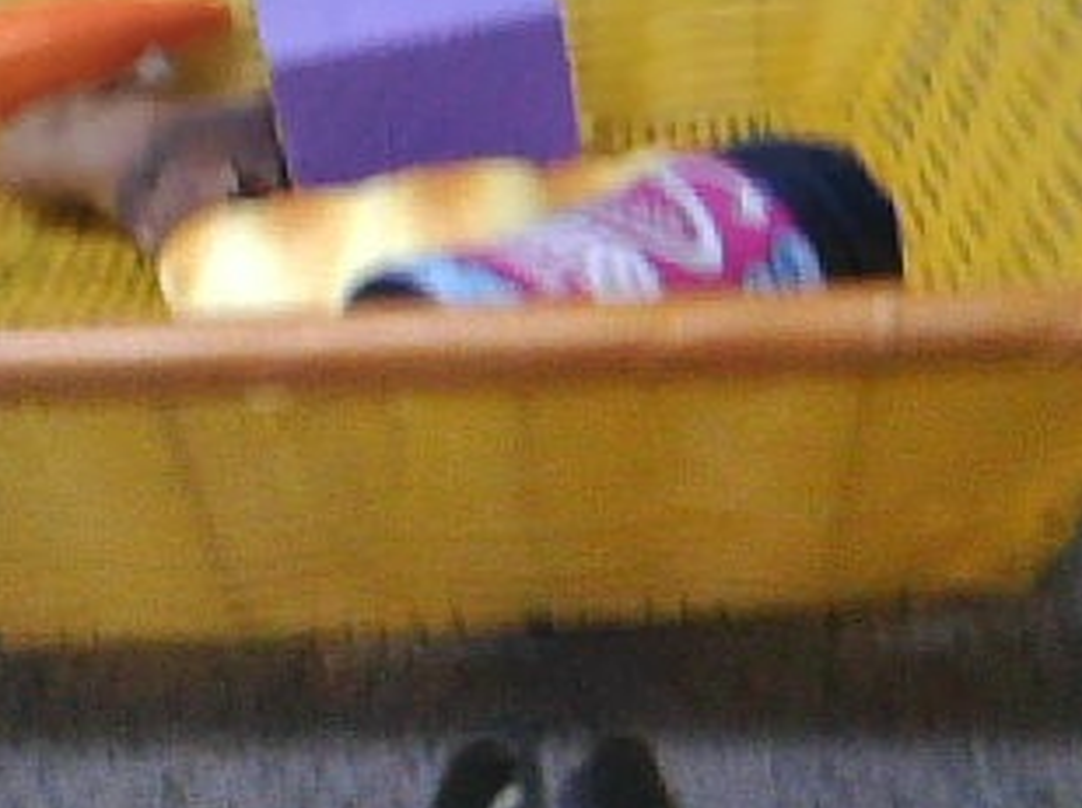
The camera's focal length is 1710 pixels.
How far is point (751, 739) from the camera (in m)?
0.232
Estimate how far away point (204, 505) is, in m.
0.215
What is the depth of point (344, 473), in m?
0.208
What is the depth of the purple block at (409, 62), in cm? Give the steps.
Physical size ~ 5.7 cm
Opposite edges: (271, 85), (562, 37)
Size in pixels = sqrt((562 - 271)**2 + (85 - 37)**2) = 295 px
Distance from the camera = focal length * physical size / size in pixels = 1710 * 5.7 / 295 = 33.0 cm
